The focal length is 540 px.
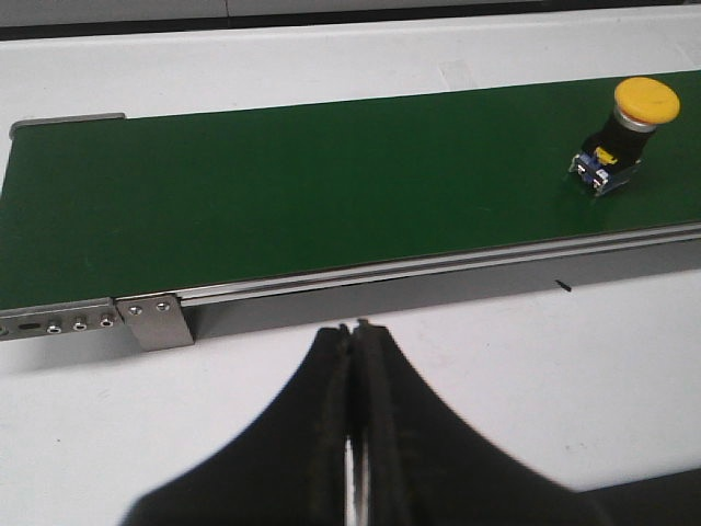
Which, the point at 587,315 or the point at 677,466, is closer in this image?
the point at 677,466

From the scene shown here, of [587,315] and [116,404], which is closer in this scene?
[116,404]

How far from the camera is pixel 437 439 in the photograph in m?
0.07

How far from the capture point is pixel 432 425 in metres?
0.08

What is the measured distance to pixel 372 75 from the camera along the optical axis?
1.782 feet

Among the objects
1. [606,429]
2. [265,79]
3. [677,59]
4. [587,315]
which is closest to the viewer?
[606,429]

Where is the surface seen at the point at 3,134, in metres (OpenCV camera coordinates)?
(-0.300, -0.090, 0.468)

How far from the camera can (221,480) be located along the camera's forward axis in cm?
6.2

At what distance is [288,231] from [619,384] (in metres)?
0.25

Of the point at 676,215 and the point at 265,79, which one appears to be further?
the point at 265,79

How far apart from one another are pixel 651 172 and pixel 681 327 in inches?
4.59

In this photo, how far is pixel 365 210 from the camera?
359 millimetres

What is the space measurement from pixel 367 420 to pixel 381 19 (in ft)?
1.91

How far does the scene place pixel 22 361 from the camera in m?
0.36

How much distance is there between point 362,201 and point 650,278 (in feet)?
0.79

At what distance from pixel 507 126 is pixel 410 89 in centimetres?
15.0

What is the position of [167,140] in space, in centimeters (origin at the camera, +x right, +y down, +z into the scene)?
(-13.2, -7.0, 38.6)

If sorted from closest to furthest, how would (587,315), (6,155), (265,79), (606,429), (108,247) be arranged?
(108,247) < (606,429) < (587,315) < (6,155) < (265,79)

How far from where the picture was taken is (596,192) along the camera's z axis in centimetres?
37.3

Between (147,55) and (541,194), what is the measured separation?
40.2cm

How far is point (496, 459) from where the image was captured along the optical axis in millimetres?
67

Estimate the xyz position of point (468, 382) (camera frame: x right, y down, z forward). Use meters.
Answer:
(0.080, 0.098, 0.367)

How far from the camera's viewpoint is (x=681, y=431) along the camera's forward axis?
0.36 meters
